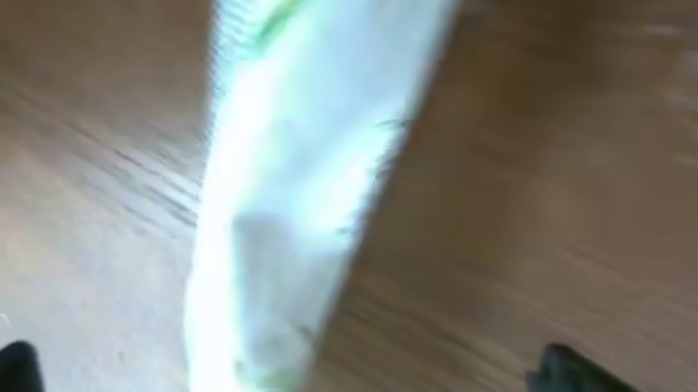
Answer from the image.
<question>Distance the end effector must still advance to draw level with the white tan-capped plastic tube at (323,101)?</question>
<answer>around 42 mm</answer>
